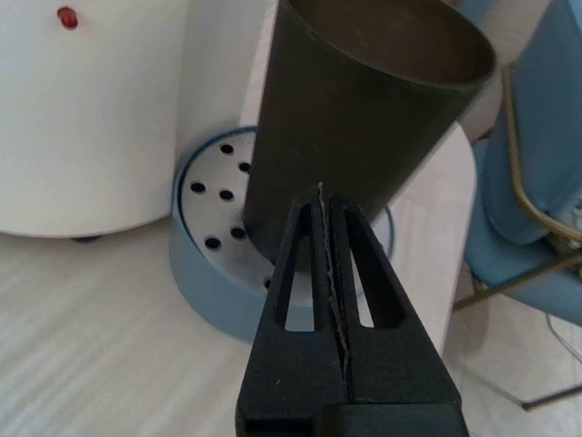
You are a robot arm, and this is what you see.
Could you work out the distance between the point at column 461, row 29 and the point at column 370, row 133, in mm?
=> about 62 mm
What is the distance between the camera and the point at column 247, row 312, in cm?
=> about 20.3 cm
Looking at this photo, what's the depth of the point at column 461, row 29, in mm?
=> about 156 mm
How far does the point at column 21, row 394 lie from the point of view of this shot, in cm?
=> about 18.5 cm
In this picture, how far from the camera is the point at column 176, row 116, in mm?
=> about 189 mm
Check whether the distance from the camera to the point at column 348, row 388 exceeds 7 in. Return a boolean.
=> false
